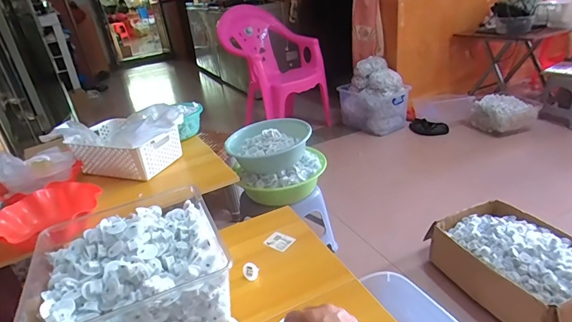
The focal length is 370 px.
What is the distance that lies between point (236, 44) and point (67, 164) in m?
1.382

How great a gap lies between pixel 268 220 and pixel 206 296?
326mm

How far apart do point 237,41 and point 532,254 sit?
5.864ft

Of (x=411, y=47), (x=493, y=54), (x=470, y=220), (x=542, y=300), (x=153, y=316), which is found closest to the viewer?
(x=153, y=316)

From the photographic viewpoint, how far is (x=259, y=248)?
79.7 centimetres

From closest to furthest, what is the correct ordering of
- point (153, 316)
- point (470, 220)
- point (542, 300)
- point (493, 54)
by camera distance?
point (153, 316), point (542, 300), point (470, 220), point (493, 54)

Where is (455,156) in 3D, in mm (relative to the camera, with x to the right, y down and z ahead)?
(954, -26, 2068)

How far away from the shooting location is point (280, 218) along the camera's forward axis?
0.869m

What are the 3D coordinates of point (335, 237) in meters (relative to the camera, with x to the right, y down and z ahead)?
(0.196, 0.302, 1.448)

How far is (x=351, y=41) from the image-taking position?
230.4cm

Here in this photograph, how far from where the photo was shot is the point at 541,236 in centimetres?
110.2

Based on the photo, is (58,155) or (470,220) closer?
(58,155)

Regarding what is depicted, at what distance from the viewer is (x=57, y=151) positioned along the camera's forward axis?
1026 mm

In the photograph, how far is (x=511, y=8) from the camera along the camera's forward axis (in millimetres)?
1805

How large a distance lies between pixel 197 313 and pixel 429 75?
2237 millimetres

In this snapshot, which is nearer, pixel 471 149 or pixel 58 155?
pixel 58 155

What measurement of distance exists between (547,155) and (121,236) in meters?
2.006

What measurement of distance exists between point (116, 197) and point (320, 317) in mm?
691

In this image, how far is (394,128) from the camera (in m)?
2.231

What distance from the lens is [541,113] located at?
1833 mm

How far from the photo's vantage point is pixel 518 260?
3.466 ft

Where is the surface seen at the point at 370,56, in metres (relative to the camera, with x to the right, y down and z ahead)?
(0.503, -0.624, 2.200)
